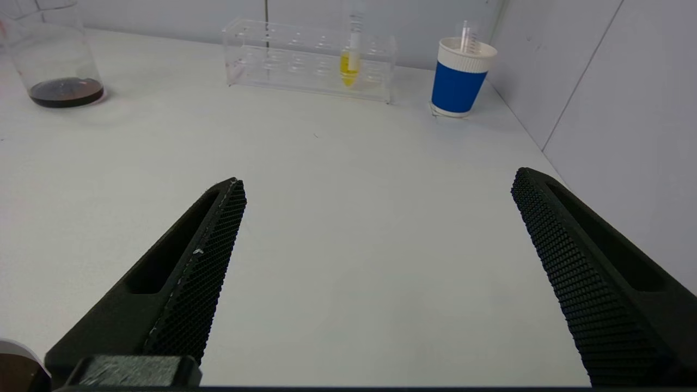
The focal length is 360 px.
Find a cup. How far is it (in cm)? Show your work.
Pixel: (463, 67)
Edges: (451, 116), (467, 51)
Span in pixels = √((467 − 451)² + (116 − 51)²) = 67 px
Real span ≈ 9.0 cm
Distance = focal length × real span ÷ span in pixels = 360 × 9.0 ÷ 67 = 48.4 cm
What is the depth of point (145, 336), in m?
0.067
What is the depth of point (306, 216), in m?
0.313
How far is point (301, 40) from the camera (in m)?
0.643
